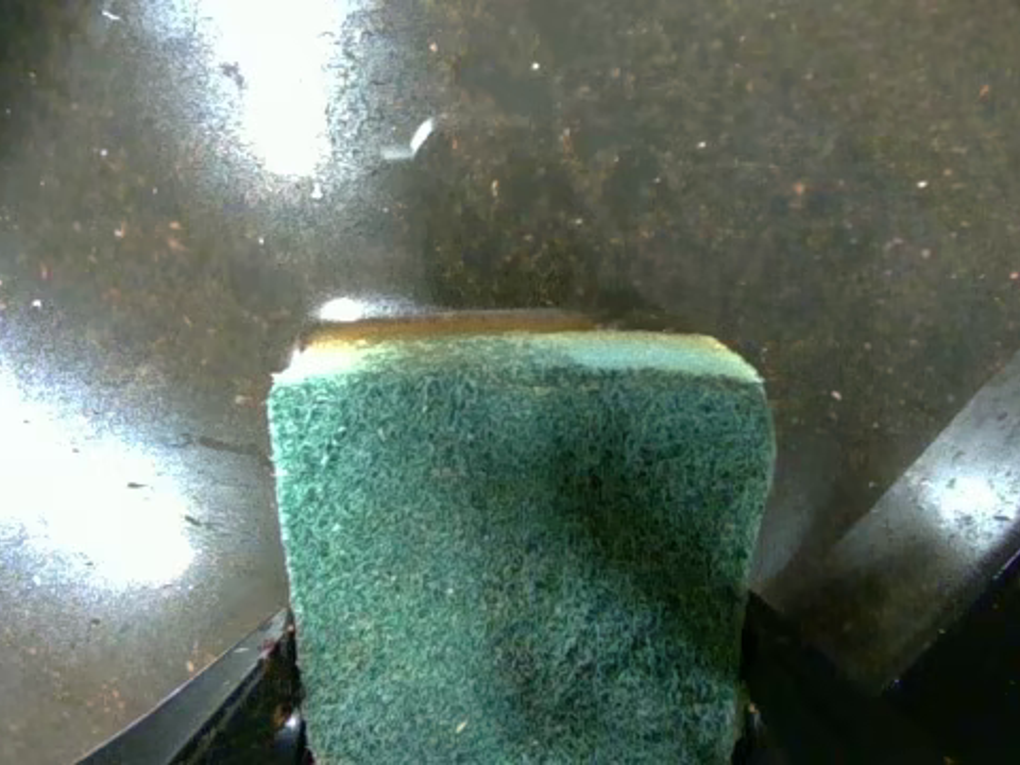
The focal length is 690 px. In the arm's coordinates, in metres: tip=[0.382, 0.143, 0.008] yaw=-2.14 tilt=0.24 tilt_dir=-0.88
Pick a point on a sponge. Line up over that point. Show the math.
Sponge: pixel (519, 530)
Going straight down, the gripper lands at: (523, 627)
Error right in the picture ≈ -0.002 m
Error up in the picture ≈ 0.023 m
Picture right, in the arm's axes = (cos(yaw), sin(yaw)) = (cos(-2.14), sin(-2.14)) = (-0.539, -0.842)
Picture up, in the arm's axes = (-sin(yaw), cos(yaw)) = (0.842, -0.539)
Move = error right × picture right + error up × picture up = -0.002 × (-0.539, -0.842) + 0.023 × (0.842, -0.539) = (0.020, -0.011) m
Goal = tip + move = (0.382, 0.143) + (0.020, -0.011) = (0.402, 0.132) m
Length of the move = √(0.020² + (-0.011)²) = 0.023 m
Lined up before moving (within 0.02 m)? 0.023 ≥ 0.02, so no
